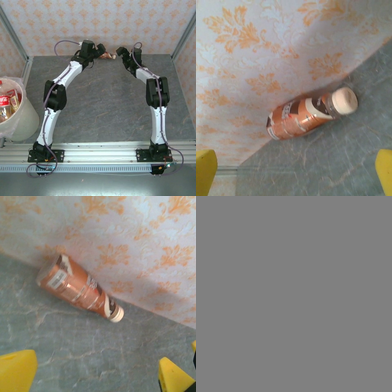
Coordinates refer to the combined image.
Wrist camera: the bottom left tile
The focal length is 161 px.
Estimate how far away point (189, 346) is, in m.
0.503
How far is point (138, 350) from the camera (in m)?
0.350
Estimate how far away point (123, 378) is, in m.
0.299
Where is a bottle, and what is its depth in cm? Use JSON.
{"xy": [76, 286], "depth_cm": 23.2}
